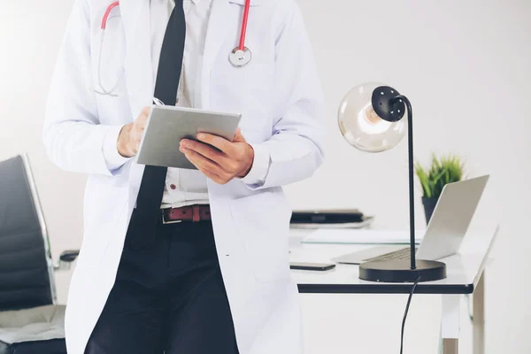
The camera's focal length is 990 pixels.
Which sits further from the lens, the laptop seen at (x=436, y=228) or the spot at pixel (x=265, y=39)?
laptop seen at (x=436, y=228)
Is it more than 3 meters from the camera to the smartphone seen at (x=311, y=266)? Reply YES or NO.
NO.
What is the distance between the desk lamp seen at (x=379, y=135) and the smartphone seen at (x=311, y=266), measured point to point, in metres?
0.32
